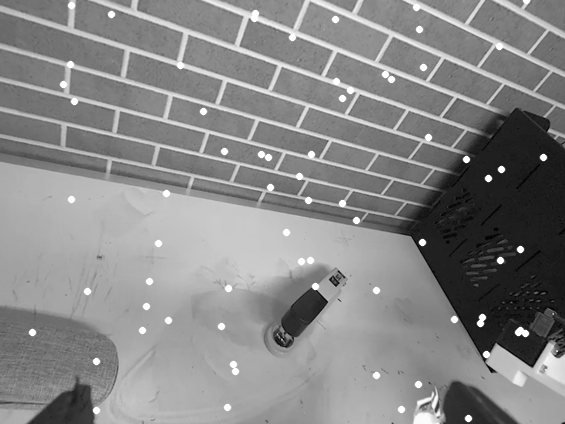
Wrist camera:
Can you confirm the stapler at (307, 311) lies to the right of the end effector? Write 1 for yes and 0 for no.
1
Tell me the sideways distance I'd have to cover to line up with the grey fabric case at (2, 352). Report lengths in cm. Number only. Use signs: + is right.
-21.6
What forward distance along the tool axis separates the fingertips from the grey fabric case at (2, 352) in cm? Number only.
15.2
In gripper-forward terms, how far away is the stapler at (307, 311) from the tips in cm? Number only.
25.4
